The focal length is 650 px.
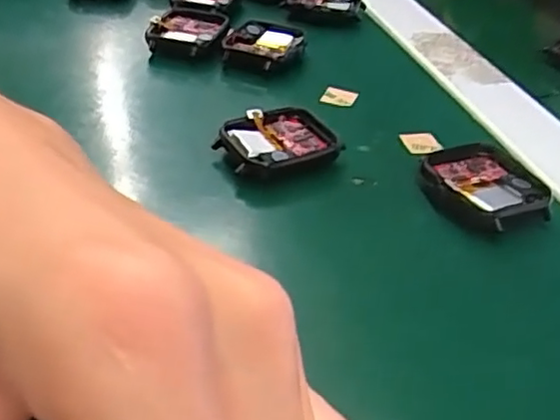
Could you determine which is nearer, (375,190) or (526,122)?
(375,190)

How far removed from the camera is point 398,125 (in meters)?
0.29

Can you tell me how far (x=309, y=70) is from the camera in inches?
13.20

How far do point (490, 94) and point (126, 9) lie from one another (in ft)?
0.72

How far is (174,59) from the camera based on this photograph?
342mm

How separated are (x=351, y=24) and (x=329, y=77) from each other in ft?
0.25

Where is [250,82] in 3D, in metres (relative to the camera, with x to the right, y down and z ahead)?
(-0.015, -0.064, 0.329)

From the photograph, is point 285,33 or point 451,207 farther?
point 285,33

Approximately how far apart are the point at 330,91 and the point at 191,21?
0.10 m

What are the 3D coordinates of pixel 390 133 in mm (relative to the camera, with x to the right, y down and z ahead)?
(50, -34, 293)

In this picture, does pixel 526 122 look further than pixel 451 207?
Yes

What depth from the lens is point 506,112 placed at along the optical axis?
32.2 centimetres

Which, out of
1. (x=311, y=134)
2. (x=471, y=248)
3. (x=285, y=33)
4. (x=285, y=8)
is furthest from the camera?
(x=285, y=8)

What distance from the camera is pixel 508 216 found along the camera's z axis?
0.772ft

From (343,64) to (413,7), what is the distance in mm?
124

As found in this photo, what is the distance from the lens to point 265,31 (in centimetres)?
35.3

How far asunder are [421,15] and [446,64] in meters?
0.08

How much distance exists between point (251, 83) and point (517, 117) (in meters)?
0.13

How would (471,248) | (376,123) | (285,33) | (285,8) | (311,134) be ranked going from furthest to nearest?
1. (285,8)
2. (285,33)
3. (376,123)
4. (311,134)
5. (471,248)

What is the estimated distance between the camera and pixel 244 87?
33.0cm

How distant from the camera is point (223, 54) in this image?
0.33 meters

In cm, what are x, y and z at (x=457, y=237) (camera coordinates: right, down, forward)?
(6.6, 1.0, 24.3)

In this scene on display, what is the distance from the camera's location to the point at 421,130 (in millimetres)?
290
